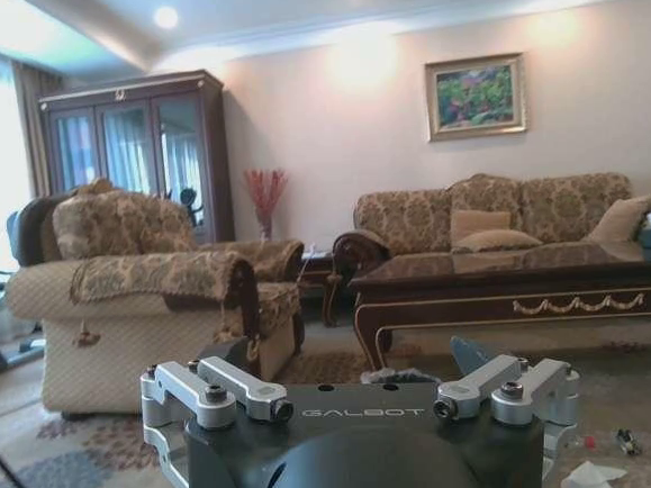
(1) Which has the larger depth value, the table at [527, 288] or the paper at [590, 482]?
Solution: The table.
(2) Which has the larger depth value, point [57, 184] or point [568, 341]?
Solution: Point [57, 184].
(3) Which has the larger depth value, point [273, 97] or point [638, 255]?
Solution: Point [273, 97].
